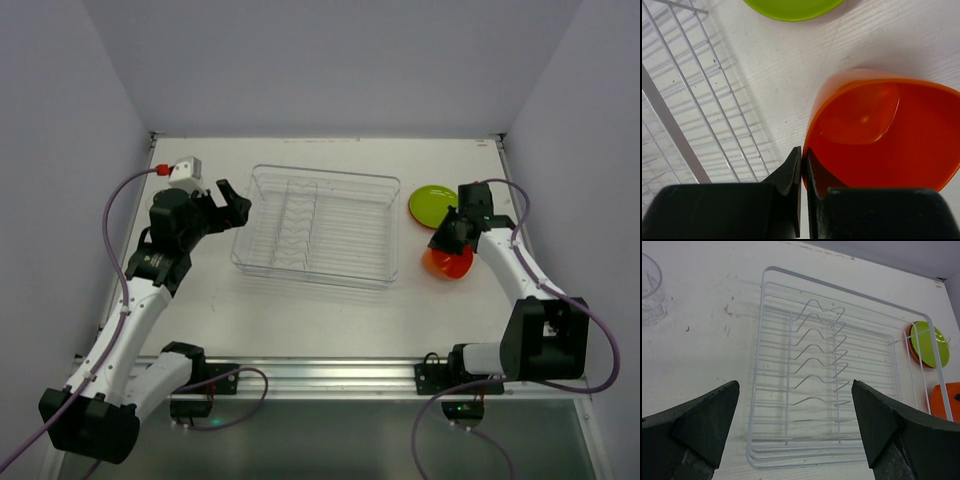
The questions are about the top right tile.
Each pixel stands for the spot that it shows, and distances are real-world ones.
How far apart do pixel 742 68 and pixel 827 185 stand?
0.651 ft

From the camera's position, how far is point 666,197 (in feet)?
0.109

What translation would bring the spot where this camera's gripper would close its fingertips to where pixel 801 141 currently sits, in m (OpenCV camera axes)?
(-0.003, 0.006, 0.099)

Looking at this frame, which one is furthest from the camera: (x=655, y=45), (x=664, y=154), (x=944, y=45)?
(x=664, y=154)

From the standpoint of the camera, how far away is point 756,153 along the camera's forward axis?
0.282 metres

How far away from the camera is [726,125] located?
280 millimetres

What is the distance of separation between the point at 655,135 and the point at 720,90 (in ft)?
0.626

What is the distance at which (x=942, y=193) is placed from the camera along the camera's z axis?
0.703 ft

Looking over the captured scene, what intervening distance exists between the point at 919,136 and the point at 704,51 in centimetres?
25.8

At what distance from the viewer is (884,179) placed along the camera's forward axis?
0.562 ft

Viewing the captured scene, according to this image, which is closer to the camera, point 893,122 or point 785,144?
point 893,122

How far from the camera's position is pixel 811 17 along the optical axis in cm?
15.7

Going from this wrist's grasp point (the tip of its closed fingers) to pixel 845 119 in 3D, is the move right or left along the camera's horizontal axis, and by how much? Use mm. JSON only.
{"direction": "right", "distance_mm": 42}

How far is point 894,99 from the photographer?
18.2 cm

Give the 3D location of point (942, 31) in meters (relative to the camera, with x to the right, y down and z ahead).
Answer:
(0.113, -0.075, 0.159)

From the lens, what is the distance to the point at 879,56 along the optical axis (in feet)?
0.594

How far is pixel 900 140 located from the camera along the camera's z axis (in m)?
0.181

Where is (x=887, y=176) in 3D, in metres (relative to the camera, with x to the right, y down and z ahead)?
(0.074, 0.047, 0.173)

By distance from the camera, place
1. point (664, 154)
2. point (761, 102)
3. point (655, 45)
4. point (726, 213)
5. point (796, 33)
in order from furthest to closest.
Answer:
point (664, 154)
point (655, 45)
point (761, 102)
point (796, 33)
point (726, 213)

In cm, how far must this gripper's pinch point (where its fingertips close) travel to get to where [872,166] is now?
7.7

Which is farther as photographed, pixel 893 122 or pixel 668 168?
pixel 668 168

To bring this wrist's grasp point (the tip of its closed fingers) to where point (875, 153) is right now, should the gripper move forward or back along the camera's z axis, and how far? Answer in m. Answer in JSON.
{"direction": "forward", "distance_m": 0.041}

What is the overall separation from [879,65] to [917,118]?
0.197 feet

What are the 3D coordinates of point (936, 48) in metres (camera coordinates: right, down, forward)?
(0.112, -0.063, 0.164)

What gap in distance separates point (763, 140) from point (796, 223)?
0.192 m

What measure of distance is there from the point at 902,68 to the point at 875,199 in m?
0.177

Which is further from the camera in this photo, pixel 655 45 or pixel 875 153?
pixel 655 45
